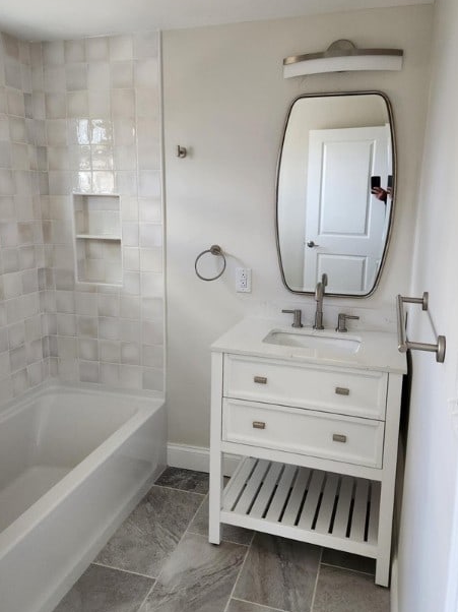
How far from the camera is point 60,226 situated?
269cm

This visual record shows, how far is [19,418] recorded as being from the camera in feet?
8.46

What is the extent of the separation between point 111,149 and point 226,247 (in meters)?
0.81

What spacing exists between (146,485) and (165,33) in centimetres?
226

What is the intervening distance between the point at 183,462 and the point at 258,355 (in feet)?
3.69

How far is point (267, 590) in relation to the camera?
1932mm

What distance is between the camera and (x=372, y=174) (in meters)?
2.14

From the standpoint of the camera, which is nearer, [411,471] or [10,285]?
[411,471]

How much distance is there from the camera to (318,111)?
2.17 metres

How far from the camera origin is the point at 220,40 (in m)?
2.26

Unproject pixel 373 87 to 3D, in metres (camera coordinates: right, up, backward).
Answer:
(0.63, 0.95, -2.09)

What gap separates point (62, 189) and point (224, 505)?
1.81 m

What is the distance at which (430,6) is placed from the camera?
196 centimetres

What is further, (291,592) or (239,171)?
(239,171)

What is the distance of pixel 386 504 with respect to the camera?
6.16ft

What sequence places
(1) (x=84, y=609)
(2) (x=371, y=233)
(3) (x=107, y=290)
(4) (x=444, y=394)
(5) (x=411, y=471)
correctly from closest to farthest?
(4) (x=444, y=394), (5) (x=411, y=471), (1) (x=84, y=609), (2) (x=371, y=233), (3) (x=107, y=290)

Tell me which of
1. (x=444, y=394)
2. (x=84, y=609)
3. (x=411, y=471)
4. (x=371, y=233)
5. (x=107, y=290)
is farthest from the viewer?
(x=107, y=290)

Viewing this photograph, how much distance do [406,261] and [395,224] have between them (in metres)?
0.17

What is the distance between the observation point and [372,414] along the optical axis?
184 centimetres

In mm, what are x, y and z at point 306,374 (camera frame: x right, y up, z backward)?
(297, -262, -1904)

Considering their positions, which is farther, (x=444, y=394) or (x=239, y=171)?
(x=239, y=171)

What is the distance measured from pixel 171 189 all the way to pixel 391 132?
3.54ft

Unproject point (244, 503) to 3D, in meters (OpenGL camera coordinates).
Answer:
(0.07, -0.86, -2.18)
